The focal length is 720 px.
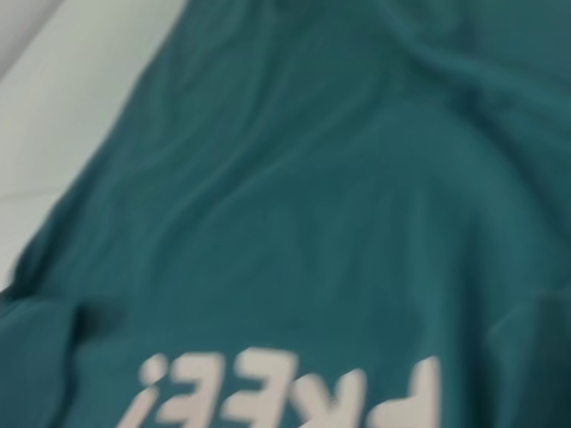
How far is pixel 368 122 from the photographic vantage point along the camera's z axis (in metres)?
0.417

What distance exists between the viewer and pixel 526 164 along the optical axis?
1.072 feet

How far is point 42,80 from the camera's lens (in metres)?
0.811

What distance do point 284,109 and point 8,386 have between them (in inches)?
9.34

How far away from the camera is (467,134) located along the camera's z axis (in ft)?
1.184

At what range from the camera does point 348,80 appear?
0.459 meters

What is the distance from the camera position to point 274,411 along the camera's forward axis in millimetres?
315

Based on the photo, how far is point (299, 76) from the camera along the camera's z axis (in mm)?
498

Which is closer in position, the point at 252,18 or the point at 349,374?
the point at 349,374

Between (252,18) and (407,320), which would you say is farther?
(252,18)

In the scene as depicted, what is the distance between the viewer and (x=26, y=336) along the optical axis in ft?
1.444

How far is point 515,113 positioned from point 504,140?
0.018 metres

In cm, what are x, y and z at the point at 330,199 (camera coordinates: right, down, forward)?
(2.4, -0.8, 39.0)

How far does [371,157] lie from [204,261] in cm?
11.2

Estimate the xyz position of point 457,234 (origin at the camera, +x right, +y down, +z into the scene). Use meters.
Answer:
(0.076, 0.009, 0.322)

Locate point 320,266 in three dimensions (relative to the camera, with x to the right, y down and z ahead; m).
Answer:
(0.018, 0.026, 0.359)

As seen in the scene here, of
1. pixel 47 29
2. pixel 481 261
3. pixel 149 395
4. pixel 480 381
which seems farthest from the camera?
pixel 47 29

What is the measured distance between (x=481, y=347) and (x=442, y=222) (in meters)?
0.072

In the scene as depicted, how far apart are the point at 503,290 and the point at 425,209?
68mm

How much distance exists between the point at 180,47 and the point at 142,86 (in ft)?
0.167

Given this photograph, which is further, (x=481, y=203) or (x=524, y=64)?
(x=524, y=64)

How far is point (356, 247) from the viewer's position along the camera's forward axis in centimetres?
35.4

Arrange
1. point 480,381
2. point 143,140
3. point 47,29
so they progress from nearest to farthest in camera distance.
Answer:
point 480,381 < point 143,140 < point 47,29
